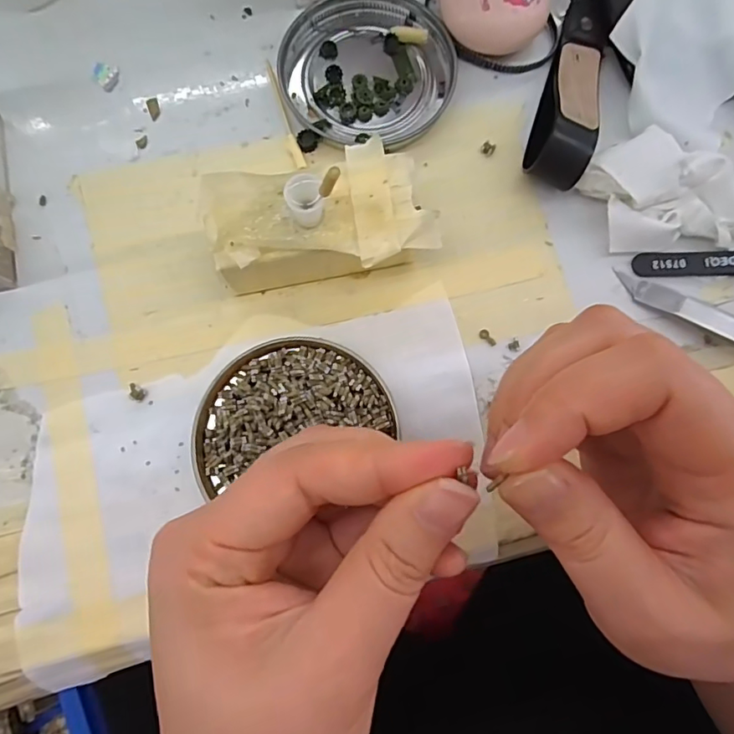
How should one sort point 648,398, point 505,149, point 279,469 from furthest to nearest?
point 505,149 → point 279,469 → point 648,398

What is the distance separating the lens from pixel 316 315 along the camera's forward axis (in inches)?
8.67

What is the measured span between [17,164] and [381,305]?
17.5cm

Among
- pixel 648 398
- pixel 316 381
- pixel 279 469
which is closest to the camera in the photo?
pixel 648 398

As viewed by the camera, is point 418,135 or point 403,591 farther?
point 418,135

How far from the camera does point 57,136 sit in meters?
0.237

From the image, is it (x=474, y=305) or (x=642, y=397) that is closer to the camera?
(x=642, y=397)

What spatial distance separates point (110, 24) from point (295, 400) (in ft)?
0.674

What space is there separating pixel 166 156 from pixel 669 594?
248 millimetres

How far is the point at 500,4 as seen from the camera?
0.221 m

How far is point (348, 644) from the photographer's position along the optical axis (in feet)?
0.412

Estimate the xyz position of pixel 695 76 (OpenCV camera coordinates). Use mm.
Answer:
(149, -131, 230)

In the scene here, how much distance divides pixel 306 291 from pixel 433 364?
0.205 feet

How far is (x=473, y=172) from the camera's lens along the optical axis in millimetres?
232

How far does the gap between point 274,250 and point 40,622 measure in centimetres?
16.5

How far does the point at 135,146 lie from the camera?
9.28 inches

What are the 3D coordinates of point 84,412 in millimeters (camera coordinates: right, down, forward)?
(-116, 18, 216)

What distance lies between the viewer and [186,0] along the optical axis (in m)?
0.247

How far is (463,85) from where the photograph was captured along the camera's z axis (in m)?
0.239

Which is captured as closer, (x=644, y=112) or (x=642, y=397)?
(x=642, y=397)

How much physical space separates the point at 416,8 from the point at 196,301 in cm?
17.2

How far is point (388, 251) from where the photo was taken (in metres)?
0.189

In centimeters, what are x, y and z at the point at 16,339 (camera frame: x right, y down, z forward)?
(-14.8, -1.2, 22.2)
